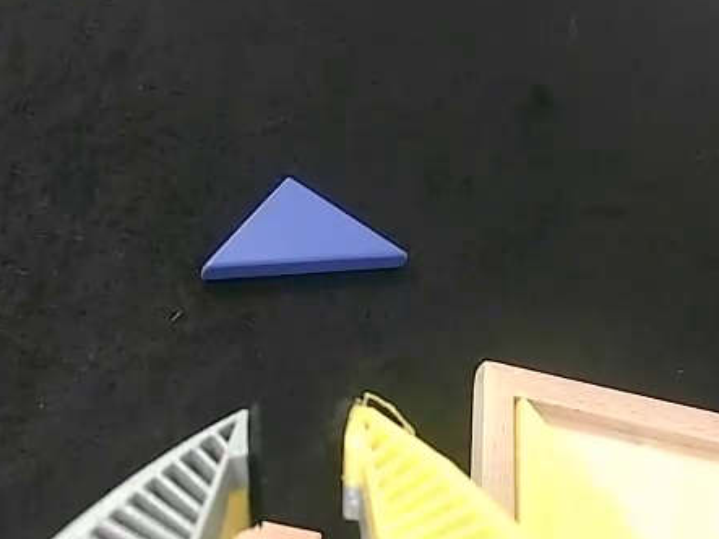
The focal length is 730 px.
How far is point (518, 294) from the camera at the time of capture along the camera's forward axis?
0.836 feet

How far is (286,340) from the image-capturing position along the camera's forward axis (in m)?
0.223

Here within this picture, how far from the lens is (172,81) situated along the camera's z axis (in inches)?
10.70

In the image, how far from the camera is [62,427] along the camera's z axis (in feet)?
0.631

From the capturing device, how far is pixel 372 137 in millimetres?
280

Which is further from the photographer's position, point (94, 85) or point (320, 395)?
point (94, 85)

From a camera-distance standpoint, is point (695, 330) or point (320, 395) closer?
point (320, 395)

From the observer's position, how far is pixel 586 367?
0.244 meters

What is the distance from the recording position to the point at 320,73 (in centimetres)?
29.3

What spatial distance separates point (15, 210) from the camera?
0.742 feet

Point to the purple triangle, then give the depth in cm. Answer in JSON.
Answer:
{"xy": [301, 237], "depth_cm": 23.4}

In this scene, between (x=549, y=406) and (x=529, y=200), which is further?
(x=529, y=200)

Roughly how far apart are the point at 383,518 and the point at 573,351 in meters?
0.158

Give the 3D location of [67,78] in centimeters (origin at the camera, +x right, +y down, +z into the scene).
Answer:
(-10.4, -6.8, 26.1)

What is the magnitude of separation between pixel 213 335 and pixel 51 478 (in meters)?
0.060

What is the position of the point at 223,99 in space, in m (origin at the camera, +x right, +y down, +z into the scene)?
(-0.051, -0.063, 0.273)

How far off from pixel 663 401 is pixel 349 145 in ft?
0.455

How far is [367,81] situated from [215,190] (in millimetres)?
85
